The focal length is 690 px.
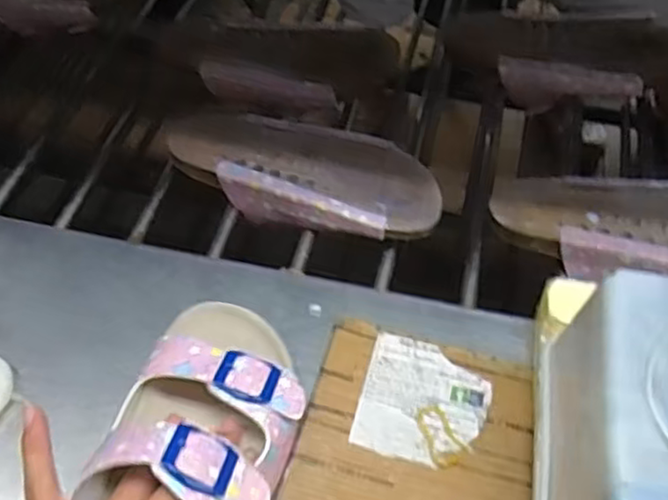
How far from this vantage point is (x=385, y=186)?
1.694ft

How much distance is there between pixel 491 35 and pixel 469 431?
0.400 m

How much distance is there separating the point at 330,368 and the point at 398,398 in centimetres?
4.3

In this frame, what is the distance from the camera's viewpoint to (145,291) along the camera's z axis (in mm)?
447

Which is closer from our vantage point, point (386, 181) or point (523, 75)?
point (386, 181)

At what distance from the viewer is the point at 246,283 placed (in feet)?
1.485

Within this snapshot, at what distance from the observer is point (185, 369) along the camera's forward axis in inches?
14.49

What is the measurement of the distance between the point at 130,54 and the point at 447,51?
30.2cm

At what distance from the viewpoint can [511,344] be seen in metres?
0.423

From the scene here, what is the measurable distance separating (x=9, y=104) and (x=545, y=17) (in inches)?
19.75

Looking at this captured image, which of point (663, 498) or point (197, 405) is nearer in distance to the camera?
point (663, 498)

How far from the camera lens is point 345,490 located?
0.370 meters

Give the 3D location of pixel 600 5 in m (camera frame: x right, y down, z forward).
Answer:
(0.257, -0.236, 0.662)

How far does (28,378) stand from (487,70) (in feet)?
1.534

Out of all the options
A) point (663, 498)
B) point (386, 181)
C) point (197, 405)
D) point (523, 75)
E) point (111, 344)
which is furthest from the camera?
point (523, 75)

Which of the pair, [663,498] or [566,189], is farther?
[566,189]

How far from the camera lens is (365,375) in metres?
0.407

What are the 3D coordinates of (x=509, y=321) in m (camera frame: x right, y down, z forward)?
(0.111, 0.045, 0.439)

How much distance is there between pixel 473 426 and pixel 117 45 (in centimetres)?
49.4

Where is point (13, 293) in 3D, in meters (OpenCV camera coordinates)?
(-0.213, 0.029, 0.452)

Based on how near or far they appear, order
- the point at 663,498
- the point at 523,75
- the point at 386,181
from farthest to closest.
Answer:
the point at 523,75
the point at 386,181
the point at 663,498

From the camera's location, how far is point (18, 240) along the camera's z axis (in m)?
0.472

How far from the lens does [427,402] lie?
398 mm
